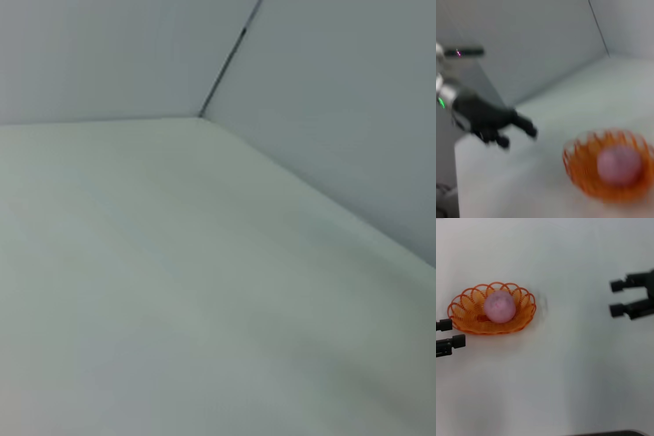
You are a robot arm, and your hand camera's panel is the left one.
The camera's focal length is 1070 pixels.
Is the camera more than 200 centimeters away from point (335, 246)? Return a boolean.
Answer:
False
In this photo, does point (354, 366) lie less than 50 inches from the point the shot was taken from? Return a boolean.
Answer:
True
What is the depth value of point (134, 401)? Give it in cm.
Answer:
Around 46.9 centimeters.
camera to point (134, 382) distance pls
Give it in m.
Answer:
Around 0.482 meters.
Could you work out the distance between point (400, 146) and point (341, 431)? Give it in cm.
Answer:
Around 36.5 centimeters.
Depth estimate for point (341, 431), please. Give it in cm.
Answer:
Around 53.7 centimeters.
